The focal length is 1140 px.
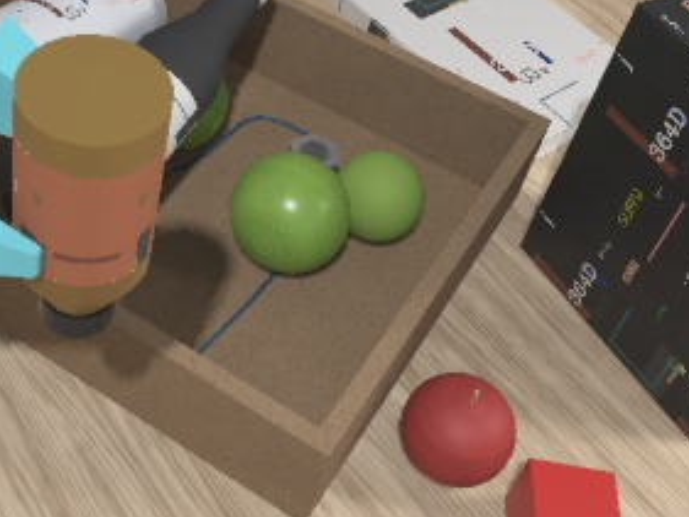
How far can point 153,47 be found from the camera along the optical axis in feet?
2.19

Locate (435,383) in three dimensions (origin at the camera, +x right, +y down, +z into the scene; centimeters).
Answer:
(4.8, 6.8, 64.0)

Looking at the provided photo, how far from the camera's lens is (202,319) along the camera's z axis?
0.69m

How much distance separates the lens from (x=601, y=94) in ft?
2.20

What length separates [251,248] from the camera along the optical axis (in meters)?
0.69

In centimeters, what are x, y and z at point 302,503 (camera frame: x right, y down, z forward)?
(-2.3, 12.8, 61.2)

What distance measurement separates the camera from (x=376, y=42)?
77.4 cm

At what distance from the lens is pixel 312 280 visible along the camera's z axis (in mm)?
728

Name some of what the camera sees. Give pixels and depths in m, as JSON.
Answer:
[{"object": "bottle", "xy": [89, 172], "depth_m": 0.345}]

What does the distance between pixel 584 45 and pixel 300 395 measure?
397mm

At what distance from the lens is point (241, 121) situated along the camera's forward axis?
80.2 cm

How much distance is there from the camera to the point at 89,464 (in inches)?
24.49
